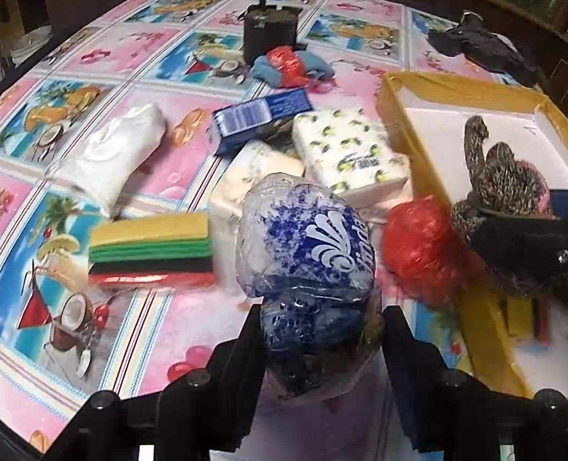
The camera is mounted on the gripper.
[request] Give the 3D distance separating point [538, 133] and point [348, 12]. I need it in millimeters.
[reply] ~355 mm
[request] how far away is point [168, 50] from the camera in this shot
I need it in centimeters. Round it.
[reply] Estimated at 36 cm.
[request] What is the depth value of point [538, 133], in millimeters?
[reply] Looks like 311 mm.
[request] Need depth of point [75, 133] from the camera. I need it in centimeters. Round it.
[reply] About 27 cm from the camera.
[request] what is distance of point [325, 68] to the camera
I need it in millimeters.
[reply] That's 308 mm.
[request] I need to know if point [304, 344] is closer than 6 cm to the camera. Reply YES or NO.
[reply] NO
